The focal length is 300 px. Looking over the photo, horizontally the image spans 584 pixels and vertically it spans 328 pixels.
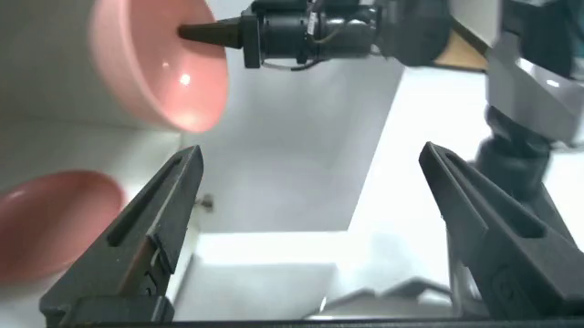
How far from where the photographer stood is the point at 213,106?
332 mm

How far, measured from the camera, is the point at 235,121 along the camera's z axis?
0.577 metres

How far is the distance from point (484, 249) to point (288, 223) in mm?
707

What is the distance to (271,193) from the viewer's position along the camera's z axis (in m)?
0.703

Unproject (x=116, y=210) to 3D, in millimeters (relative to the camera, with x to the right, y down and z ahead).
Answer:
(-241, 57, 408)

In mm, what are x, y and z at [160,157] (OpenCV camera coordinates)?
(-240, -22, 546)

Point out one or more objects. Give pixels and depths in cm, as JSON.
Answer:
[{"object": "shallow pink dish", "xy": [55, 214], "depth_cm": 38.4}]

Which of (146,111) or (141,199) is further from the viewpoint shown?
(146,111)

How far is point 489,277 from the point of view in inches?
3.33

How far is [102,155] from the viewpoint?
1.731 ft

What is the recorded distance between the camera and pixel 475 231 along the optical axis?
89 millimetres

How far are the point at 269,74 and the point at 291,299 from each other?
1.919 ft

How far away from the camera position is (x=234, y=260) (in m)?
0.861

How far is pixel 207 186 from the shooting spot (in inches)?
26.69

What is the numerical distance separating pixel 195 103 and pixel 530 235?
32.1 centimetres

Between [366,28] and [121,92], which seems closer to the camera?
[121,92]

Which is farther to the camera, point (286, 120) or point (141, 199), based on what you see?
point (286, 120)

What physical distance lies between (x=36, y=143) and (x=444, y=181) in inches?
26.38
